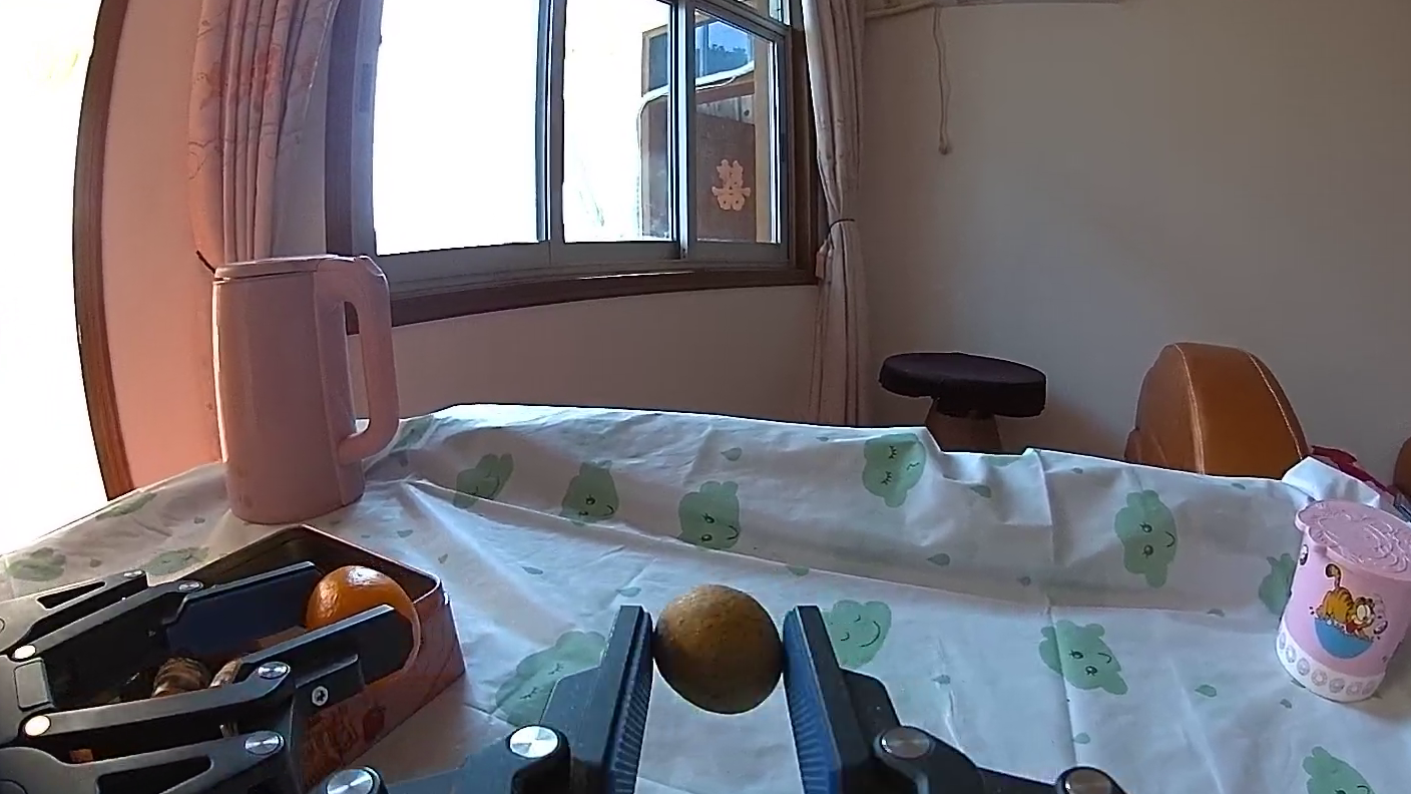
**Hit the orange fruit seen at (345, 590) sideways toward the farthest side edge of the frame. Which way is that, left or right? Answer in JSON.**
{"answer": "right"}

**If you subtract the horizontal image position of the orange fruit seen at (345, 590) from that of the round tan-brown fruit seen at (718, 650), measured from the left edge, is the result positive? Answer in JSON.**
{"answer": "yes"}

